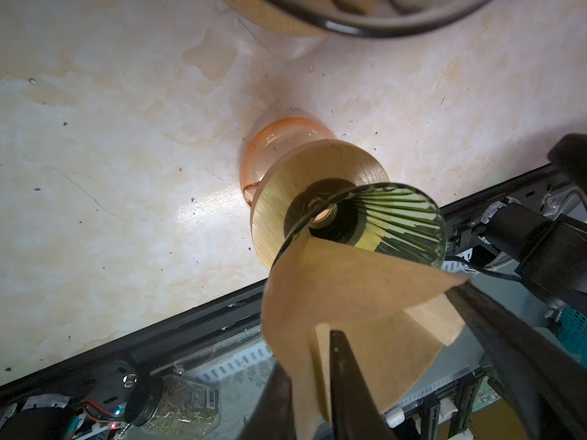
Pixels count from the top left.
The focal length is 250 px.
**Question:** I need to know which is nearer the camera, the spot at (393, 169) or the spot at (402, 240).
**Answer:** The spot at (402, 240)

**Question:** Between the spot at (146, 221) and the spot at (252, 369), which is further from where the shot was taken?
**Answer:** The spot at (252, 369)

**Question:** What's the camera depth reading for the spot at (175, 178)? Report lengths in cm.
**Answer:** 22.8 cm

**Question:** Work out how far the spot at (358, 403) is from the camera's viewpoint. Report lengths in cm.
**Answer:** 6.2 cm

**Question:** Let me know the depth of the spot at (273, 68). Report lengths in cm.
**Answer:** 20.3 cm

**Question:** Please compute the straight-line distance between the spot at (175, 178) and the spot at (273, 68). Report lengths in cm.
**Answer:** 12.4 cm

